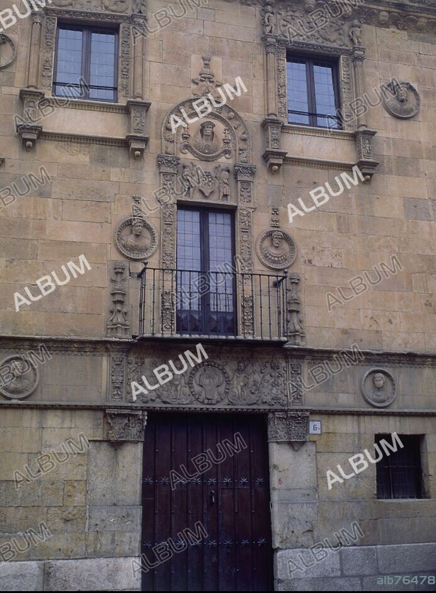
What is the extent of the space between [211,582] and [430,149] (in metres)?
8.83

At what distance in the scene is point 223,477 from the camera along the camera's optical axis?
37.4 ft

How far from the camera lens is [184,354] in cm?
1139

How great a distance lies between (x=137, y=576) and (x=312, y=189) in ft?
23.3

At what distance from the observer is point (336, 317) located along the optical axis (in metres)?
12.3

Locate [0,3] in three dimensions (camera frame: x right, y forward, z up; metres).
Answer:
(-3.75, 12.03, 5.06)

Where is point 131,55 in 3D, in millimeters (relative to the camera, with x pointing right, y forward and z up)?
(-1526, 12404, 4265)

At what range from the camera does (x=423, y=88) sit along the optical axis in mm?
14005

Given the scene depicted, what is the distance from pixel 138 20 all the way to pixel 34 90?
2394mm

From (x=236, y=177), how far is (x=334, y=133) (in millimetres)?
2203

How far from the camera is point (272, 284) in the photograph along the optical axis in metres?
12.1

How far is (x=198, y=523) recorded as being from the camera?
438 inches

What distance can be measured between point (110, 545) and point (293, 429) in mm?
3407

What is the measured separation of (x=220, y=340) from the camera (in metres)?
11.2

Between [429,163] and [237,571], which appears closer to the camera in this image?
[237,571]

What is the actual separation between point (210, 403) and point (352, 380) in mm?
2574

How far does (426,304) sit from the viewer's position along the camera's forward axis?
12877 millimetres

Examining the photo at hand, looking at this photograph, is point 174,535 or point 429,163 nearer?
point 174,535

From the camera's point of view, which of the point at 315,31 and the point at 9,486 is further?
the point at 315,31

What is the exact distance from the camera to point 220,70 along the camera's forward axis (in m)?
12.9

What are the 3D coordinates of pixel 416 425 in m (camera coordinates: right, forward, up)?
(3.45, 12.34, -2.24)
